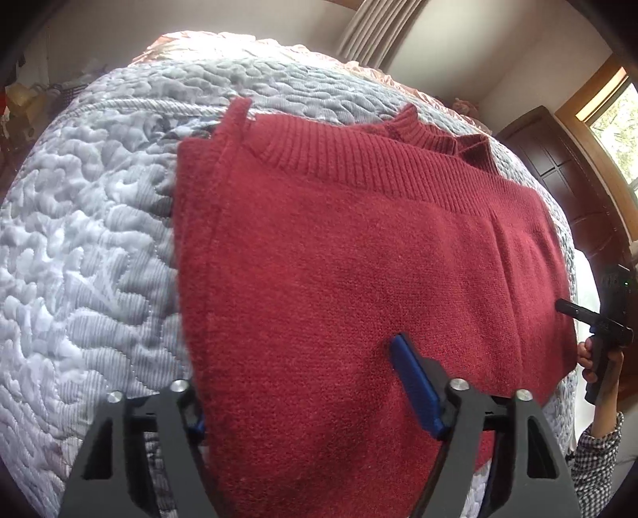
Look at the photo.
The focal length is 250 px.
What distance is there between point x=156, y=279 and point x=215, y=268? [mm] Roughly 39 mm
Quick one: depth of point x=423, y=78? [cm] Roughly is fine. Roughly 119 cm
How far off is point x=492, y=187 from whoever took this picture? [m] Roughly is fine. Roughly 0.22 m
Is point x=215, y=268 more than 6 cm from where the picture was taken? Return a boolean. True
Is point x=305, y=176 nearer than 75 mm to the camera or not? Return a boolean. False
